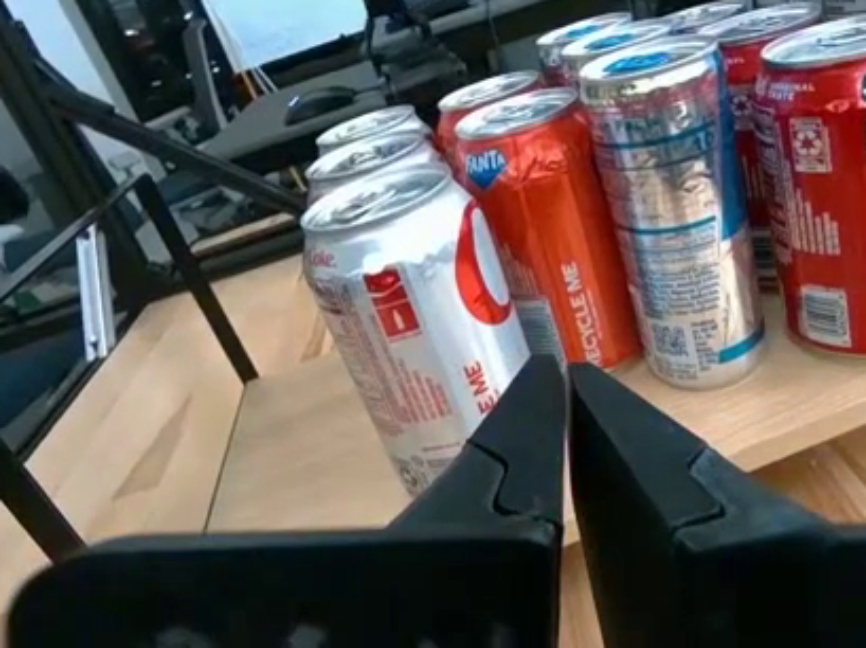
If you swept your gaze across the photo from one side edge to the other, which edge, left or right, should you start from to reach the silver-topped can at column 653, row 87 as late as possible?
left
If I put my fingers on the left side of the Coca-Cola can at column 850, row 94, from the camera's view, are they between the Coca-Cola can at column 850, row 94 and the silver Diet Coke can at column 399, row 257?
yes
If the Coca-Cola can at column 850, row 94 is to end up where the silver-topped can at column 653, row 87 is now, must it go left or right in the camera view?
left
